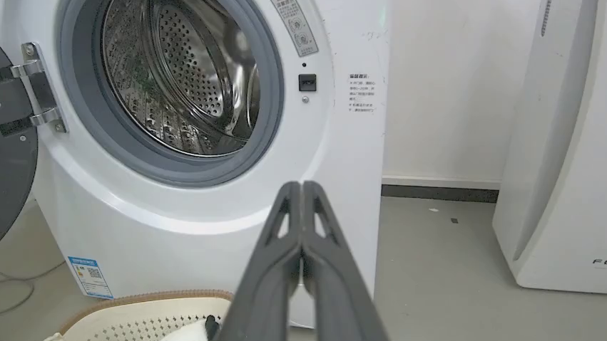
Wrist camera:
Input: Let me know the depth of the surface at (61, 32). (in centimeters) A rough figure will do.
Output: I'd estimate 48 centimeters.
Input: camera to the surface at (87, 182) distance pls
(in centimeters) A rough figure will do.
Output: That's 59 centimeters.
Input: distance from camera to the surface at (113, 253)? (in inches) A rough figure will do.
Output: Maybe 26 inches.
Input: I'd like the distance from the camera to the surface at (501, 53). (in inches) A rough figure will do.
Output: It's 33 inches away.
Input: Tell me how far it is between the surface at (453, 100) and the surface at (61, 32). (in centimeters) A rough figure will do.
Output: approx 84 centimeters
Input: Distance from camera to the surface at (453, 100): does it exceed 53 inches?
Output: No.
